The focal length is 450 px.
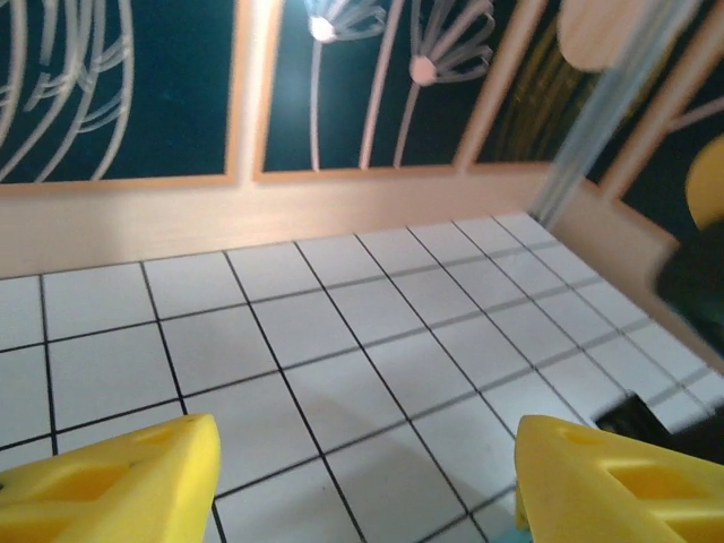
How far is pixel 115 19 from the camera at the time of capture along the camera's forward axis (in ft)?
1.211

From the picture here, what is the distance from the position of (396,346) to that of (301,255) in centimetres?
18.7

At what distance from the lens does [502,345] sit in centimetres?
57.8

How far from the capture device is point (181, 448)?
0.076 metres

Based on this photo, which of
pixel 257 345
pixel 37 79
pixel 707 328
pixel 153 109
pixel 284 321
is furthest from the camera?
pixel 284 321

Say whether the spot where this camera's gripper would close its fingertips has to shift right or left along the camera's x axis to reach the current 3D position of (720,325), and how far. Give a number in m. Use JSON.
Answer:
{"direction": "right", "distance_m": 0.138}

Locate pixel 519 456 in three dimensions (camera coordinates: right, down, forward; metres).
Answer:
(0.033, 0.038, 0.093)

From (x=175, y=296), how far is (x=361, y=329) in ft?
0.709

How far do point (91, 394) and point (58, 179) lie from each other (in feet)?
0.680

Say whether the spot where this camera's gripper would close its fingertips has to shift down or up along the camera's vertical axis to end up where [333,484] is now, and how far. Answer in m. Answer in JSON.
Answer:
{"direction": "down", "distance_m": 0.149}

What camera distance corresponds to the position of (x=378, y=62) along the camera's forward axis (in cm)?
51.3

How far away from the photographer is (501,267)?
28.13 inches

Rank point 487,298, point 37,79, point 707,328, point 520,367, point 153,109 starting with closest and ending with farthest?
point 707,328
point 37,79
point 153,109
point 520,367
point 487,298

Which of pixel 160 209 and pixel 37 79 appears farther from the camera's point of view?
pixel 160 209

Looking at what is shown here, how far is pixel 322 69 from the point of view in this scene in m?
0.485

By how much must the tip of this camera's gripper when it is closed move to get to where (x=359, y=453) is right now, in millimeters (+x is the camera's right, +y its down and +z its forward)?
(-2, 133, 323)

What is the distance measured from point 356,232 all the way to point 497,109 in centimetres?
27.5

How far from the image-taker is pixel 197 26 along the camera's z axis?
400mm

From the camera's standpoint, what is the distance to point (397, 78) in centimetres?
53.8

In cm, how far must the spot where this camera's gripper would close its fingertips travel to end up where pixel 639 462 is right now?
4.9

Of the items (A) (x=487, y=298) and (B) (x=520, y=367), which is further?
(A) (x=487, y=298)

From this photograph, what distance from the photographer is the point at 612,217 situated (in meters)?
0.785

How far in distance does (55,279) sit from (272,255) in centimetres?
24.5

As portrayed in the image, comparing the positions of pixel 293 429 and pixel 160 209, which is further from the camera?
pixel 160 209

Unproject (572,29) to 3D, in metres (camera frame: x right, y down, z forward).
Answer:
(0.301, -0.345, 0.626)

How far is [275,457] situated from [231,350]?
12.6cm

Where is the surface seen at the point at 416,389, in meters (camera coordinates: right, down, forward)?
(0.062, 0.126, 0.489)
